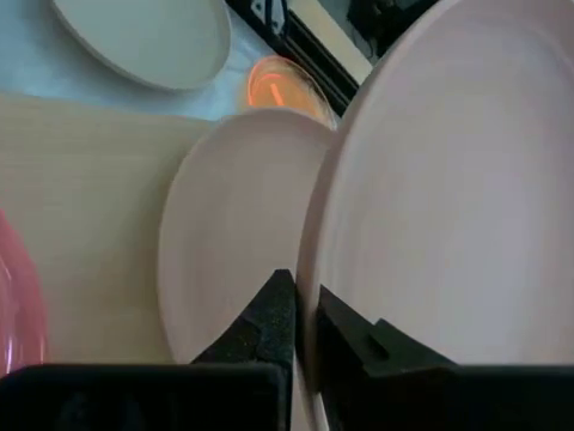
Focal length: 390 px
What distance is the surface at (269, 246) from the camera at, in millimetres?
about 218 millimetres

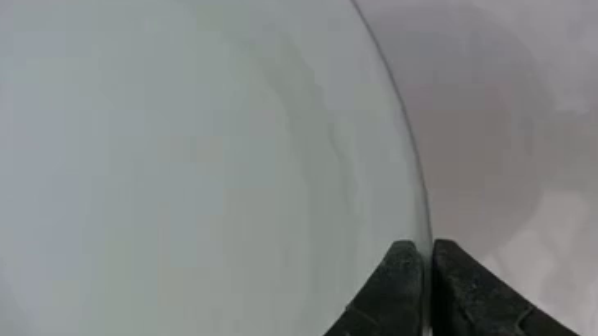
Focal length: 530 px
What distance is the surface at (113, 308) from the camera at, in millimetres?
about 172 millimetres

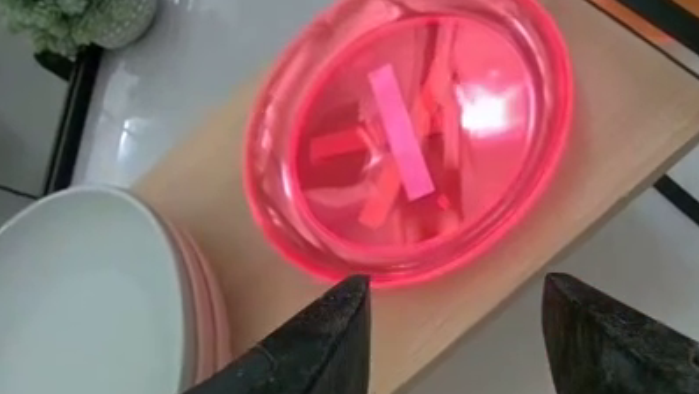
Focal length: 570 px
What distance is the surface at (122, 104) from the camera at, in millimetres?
about 641 millimetres

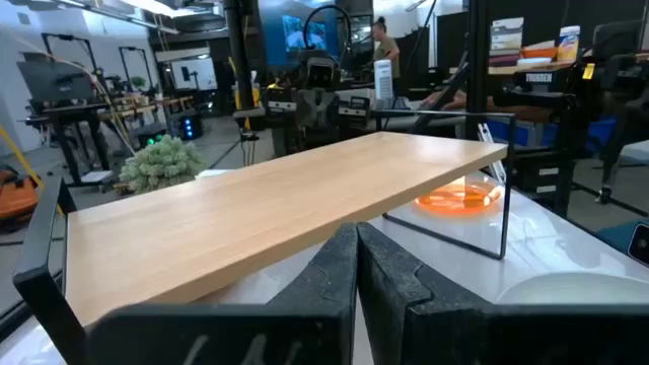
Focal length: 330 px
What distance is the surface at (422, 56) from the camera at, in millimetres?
about 4118 millimetres

